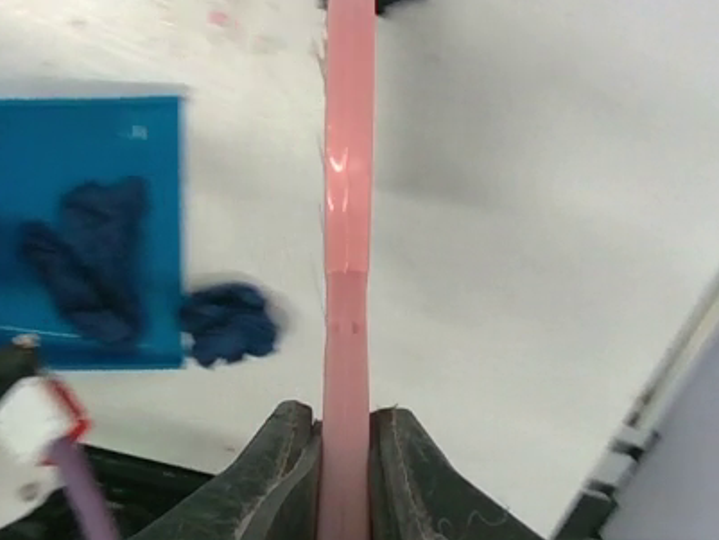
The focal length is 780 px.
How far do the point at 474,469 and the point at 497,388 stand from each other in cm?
5.2

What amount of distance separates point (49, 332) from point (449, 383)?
19.4cm

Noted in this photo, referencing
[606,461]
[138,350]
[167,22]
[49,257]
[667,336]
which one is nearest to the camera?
[167,22]

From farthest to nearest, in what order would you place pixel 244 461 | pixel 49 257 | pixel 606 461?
pixel 606 461, pixel 49 257, pixel 244 461

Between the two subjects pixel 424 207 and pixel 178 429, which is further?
pixel 178 429

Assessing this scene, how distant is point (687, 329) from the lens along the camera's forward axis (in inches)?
15.54

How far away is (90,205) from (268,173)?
7.7 centimetres

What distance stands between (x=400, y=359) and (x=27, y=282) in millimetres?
177

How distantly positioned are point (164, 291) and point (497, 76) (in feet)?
0.570

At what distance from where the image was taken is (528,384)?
39.7cm

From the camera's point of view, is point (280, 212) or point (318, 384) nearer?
point (280, 212)

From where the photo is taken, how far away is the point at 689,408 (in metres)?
0.432

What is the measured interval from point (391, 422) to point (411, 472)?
0.024 m

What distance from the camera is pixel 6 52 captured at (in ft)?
1.005

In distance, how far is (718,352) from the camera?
41.8 centimetres

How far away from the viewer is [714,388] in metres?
0.421

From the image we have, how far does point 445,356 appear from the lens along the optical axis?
0.384 metres

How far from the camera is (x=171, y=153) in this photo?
1.079 ft

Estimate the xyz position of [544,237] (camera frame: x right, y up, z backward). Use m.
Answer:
(0.085, 0.014, -0.362)

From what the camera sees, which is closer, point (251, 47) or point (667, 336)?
point (251, 47)

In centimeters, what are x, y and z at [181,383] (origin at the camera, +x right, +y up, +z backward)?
(-8.6, -5.5, -37.7)

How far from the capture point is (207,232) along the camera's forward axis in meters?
0.346

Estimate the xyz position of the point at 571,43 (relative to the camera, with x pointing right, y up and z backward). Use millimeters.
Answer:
(87, 93, -326)
